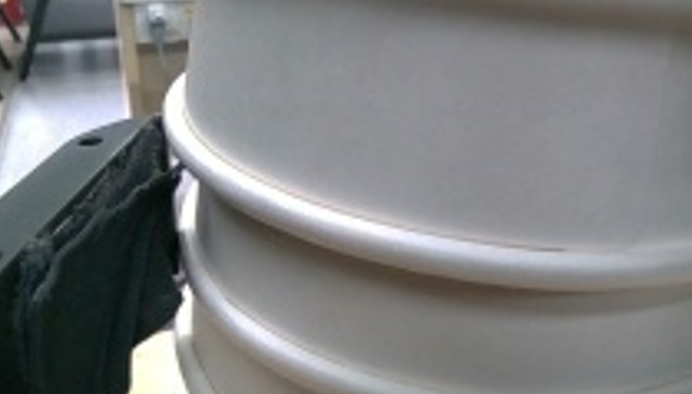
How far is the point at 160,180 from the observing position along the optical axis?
9.6 cm

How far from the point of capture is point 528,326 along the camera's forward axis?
6.2cm

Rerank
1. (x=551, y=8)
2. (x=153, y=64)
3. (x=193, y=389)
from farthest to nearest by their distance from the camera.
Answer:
(x=153, y=64) → (x=193, y=389) → (x=551, y=8)

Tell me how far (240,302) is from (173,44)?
1.53 m

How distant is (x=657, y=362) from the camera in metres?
0.07

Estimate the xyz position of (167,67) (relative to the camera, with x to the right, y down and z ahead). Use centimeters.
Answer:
(-38.0, -27.8, 155.2)

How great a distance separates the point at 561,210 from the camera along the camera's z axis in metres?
0.06

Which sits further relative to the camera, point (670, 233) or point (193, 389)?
point (193, 389)

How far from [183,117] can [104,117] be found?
3.05 m

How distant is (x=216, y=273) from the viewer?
78 mm

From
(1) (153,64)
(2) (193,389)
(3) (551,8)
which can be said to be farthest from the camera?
(1) (153,64)

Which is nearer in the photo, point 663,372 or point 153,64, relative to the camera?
point 663,372

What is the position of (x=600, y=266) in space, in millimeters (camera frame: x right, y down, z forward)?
(21, 6, 59)

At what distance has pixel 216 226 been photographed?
7.7cm

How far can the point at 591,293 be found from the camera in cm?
6.1

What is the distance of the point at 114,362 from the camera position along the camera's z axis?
0.285 ft

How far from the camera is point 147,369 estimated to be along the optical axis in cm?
46.4

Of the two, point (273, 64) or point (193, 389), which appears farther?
point (193, 389)

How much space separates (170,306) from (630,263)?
0.07 metres

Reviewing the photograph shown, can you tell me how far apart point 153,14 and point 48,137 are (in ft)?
4.77

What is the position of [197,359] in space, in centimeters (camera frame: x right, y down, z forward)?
(-1.7, 1.9, 8.6)

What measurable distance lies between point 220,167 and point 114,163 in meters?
0.03
